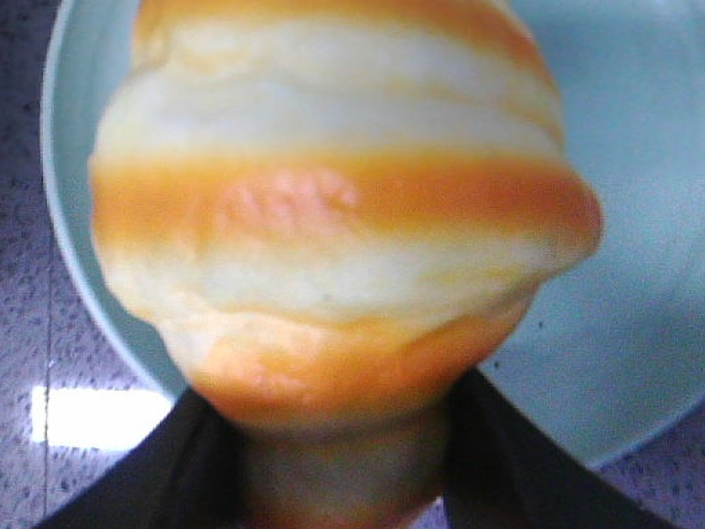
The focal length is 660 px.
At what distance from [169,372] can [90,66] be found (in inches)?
3.44

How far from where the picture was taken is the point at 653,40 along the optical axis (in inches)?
7.24

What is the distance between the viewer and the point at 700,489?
0.196 meters

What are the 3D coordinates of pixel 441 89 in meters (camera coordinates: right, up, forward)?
(0.011, 0.021, 0.080)

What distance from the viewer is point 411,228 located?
0.244 feet

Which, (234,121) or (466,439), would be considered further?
(466,439)

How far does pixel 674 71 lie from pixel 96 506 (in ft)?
0.586

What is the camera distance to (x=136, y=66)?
3.34 inches

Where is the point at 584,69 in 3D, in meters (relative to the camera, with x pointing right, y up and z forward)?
(0.065, 0.055, 0.188)

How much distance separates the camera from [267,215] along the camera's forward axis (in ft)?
0.236

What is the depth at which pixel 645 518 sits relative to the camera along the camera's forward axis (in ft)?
0.233

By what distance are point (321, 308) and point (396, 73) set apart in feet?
0.095

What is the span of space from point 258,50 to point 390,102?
1.6 centimetres

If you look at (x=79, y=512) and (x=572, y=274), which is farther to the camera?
(x=572, y=274)

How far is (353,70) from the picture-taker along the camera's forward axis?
3.00 inches

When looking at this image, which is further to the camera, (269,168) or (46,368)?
(46,368)

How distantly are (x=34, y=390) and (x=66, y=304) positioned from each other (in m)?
0.028

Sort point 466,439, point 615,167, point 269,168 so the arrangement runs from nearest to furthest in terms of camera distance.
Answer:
point 269,168
point 466,439
point 615,167

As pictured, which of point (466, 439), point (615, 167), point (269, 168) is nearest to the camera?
point (269, 168)

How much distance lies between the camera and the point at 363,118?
7.5 centimetres

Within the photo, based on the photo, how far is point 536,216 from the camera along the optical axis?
0.270ft

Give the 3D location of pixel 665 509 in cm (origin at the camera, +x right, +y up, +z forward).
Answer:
(8.8, -6.9, 19.7)

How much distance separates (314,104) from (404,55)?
0.043 ft
